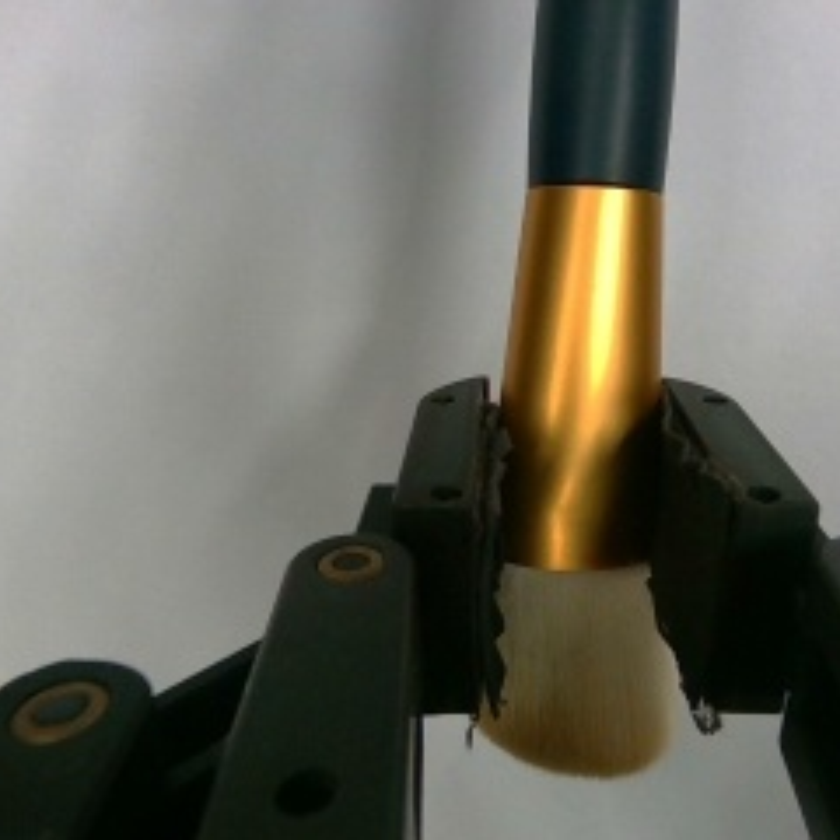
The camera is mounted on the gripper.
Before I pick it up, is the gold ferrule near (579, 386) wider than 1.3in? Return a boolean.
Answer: false
